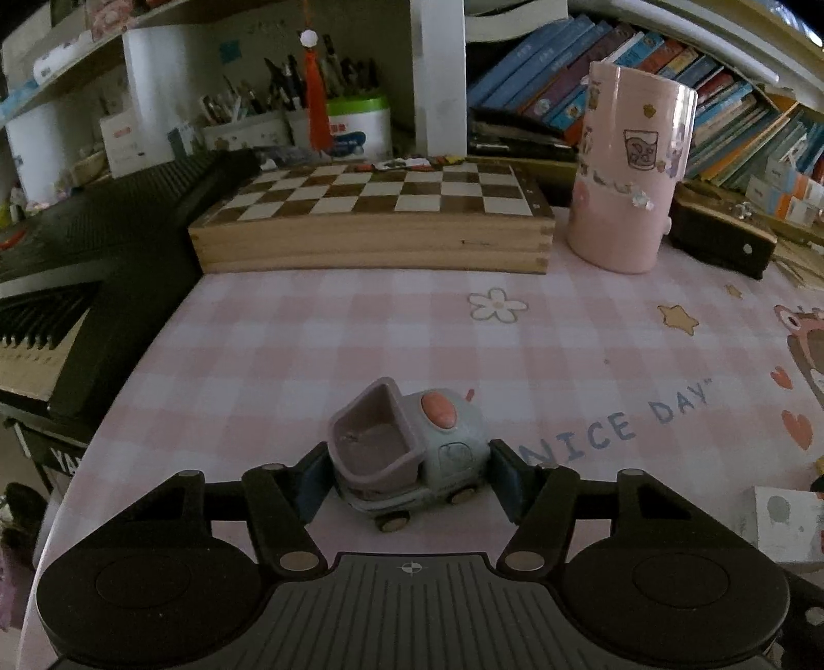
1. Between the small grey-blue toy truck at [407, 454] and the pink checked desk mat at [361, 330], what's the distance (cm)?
12.5 centimeters
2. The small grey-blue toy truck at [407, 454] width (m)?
0.054 meters
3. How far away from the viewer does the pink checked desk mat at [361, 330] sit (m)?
0.230 meters
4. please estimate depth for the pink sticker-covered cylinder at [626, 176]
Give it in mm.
221 millimeters
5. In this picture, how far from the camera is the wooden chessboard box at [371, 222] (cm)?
25.1 centimeters
